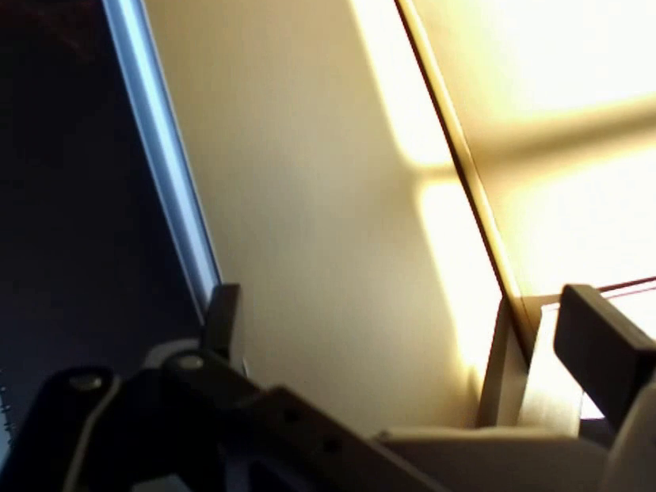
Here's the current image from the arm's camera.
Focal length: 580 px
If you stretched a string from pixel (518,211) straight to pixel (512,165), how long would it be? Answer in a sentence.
In the real scene, pixel (518,211) and pixel (512,165) are separated by 2.8 cm, point to point.
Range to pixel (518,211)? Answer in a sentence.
Pixel (518,211) lies at roughly 37.1 cm from the camera.
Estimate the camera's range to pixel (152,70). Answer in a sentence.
Seen from the camera, pixel (152,70) lies at a depth of 17.7 cm.
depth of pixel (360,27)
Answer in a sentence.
Pixel (360,27) is at a depth of 36.5 cm.
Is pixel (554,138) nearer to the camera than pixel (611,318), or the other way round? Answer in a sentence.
Out of pixel (611,318) and pixel (554,138), closest to the camera is pixel (611,318).
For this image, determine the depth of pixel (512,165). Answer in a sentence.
Pixel (512,165) sits 36.6 cm from the camera.
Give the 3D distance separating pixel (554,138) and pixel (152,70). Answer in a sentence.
Pixel (554,138) and pixel (152,70) sit about 24.8 cm from each other.
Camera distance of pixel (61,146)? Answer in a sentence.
In camera coordinates, pixel (61,146) has a depth of 20.0 cm.
